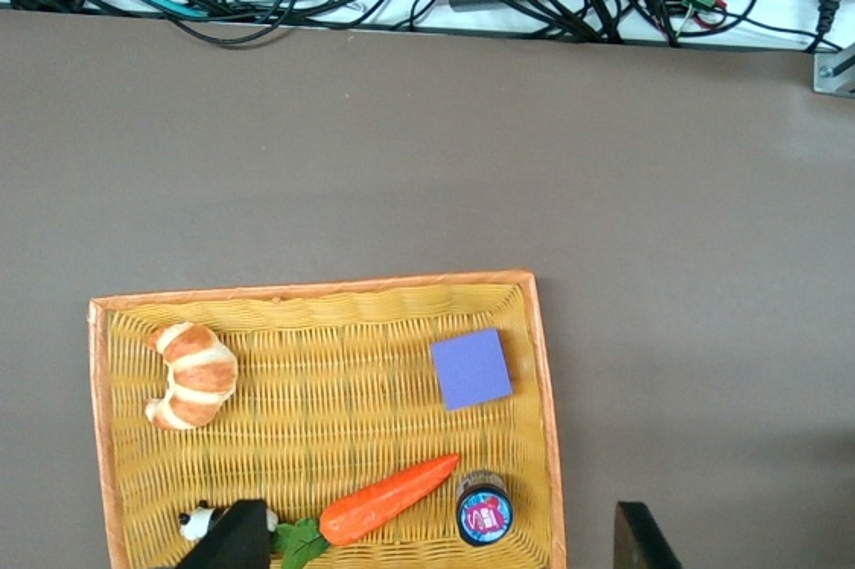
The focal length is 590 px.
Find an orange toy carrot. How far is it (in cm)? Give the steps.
Position in the image: (349, 519)
Edge pixels: (321, 533), (456, 466)
Span in pixels = √((456 − 321)² + (533 − 466)²) = 151 px
Real span ≈ 13.7 cm
Distance = focal length × real span / span in pixels = 590 × 13.7 / 151 = 53.5 cm
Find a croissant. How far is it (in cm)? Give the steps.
Position in the image: (201, 364)
Edge pixels: (190, 428), (192, 323)
Span in pixels = √((192 − 190)² + (428 − 323)²) = 105 px
Real span ≈ 9.5 cm
Distance = focal length × real span / span in pixels = 590 × 9.5 / 105 = 53.4 cm
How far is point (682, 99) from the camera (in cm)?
61.0
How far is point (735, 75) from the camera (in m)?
0.614
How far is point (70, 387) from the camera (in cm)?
57.0
